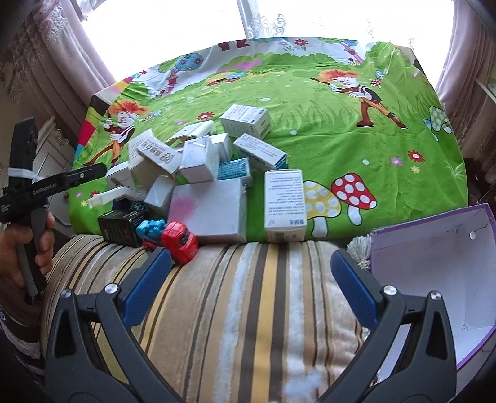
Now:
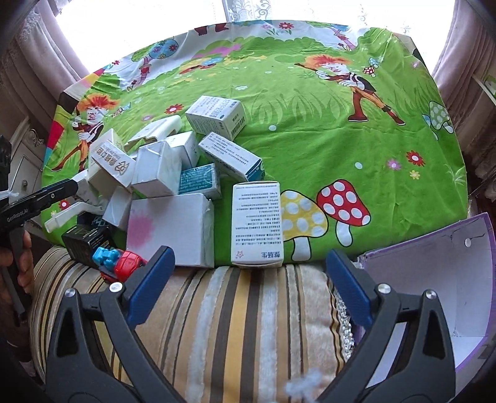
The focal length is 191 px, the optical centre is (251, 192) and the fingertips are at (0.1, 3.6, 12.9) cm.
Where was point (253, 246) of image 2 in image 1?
[283, 216]
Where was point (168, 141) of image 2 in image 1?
[210, 138]
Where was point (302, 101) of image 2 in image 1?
[318, 110]
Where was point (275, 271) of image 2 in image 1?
[298, 243]
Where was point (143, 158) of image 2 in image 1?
[189, 149]
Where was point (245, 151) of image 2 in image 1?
[273, 148]
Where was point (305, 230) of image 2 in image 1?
[322, 212]
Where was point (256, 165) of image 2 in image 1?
[283, 158]
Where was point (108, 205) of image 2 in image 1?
[150, 190]
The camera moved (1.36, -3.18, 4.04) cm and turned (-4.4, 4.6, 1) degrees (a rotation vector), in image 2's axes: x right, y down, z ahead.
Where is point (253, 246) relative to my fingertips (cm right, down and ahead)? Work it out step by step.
Same point in image 1: (283, 216)
Lens distortion: small
With the camera's turn undone = (283, 216) rotated by (4.4, -4.6, -1) degrees = (268, 201)
Disparity in y = 201 - 246 = -45 px
Pixels from centre = 201 - 192 = 9 px
Depth = (focal length * move down - pixels from centre * move ahead) / disparity = (191 * (-3.18) - 9 * 4.04) / (-45) = (-607.38 - 36.36) / (-45) = -643.74 / (-45) = 14.3 cm
Right of the camera ~ 0.2 cm
Down from the camera ~ 4.2 cm
Offset = (right, down, depth) - fingertips = (0.2, 4.2, 14.3) - (0.1, 3.6, 12.9) = (0.1, 0.6, 1.4) cm
Between the fingers? maybe
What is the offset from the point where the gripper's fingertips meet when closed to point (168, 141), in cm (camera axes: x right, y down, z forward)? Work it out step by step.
Same point in image 1: (210, 138)
Lens distortion: too large to triangulate
Depth ~ 20.6 cm
Right of the camera ~ -9.8 cm
Down from the camera ~ -6.0 cm
Offset = (right, down, depth) - fingertips = (-9.8, -6.0, 20.6) - (0.1, 3.6, 12.9) = (-9.9, -9.6, 7.7) cm
Between the fingers? no
